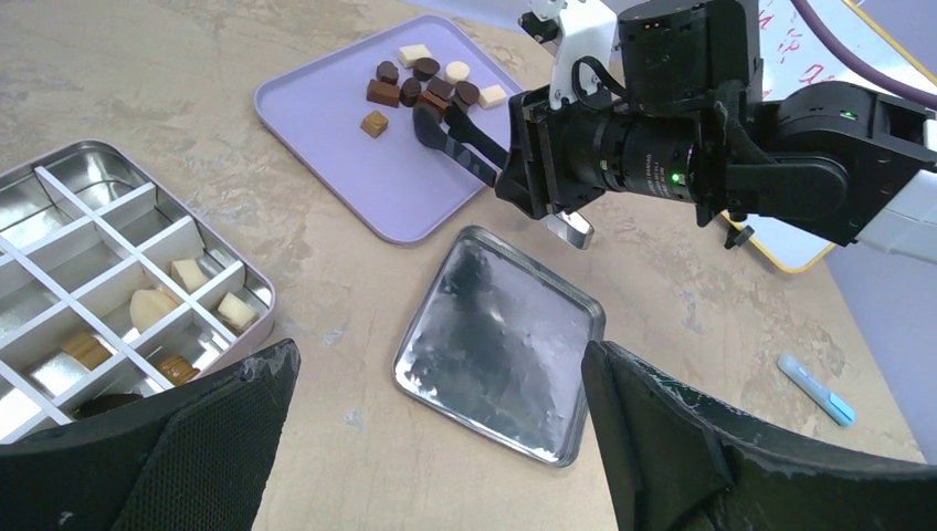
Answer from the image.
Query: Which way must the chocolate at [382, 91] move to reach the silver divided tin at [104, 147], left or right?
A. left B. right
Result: A
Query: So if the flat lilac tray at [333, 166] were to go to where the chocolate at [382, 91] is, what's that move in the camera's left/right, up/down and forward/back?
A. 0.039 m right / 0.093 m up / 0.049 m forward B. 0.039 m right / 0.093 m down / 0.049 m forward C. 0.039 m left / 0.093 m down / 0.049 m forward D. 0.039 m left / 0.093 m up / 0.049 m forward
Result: A
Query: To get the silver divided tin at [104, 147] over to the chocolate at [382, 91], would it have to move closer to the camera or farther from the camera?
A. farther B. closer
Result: A
